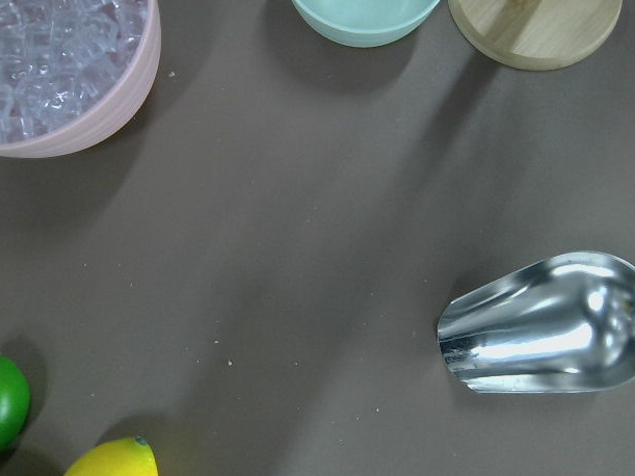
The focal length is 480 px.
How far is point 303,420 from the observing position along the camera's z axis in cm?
36.5

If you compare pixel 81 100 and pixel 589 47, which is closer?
pixel 81 100

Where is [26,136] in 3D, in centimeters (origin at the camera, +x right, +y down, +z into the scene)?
(-20.7, -7.2, 34.4)

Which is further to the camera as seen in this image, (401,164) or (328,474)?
(401,164)

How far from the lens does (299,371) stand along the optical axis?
1.217 feet

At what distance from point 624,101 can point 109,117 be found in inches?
16.15

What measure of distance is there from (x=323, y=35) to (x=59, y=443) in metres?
0.379

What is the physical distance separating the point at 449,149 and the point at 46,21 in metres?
0.333

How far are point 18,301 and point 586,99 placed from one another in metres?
0.496

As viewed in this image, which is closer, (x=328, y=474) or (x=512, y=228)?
(x=328, y=474)

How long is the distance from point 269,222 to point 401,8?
0.699 feet

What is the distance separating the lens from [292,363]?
372 mm

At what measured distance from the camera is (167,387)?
0.371 meters

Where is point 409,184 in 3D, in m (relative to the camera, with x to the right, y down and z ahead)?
(0.076, -0.044, 0.394)

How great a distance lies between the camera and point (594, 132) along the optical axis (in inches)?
15.70

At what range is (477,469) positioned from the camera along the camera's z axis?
0.356 m

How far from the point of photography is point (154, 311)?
1.250 feet

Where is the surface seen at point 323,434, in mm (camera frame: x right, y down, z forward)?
(5, 149, 362)

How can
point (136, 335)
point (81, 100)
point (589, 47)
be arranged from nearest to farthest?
1. point (81, 100)
2. point (136, 335)
3. point (589, 47)

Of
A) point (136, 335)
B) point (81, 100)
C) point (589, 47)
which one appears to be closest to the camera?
point (81, 100)

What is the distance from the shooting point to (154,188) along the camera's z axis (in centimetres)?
39.8

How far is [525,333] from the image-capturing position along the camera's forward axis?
1.167 ft

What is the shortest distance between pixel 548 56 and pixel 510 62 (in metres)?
0.030
